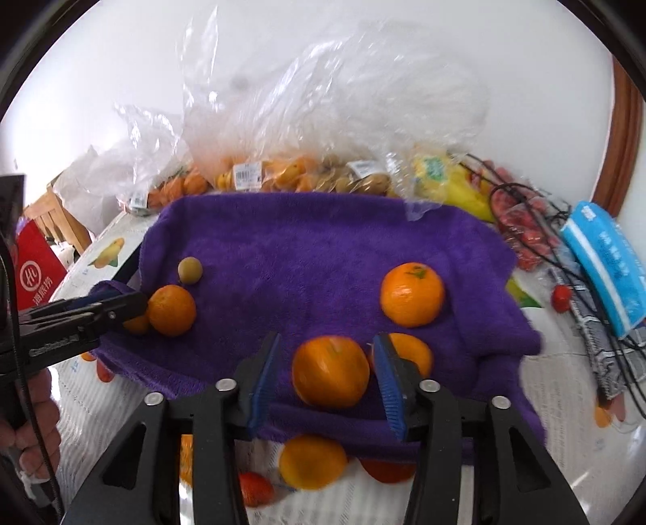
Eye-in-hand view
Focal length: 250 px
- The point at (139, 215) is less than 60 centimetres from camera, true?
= Yep.
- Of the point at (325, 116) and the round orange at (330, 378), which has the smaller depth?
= round orange at (330, 378)
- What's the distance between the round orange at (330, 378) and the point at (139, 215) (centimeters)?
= 41.0
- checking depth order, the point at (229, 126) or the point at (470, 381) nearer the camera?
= point at (470, 381)
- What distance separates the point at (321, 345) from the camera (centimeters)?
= 12.2
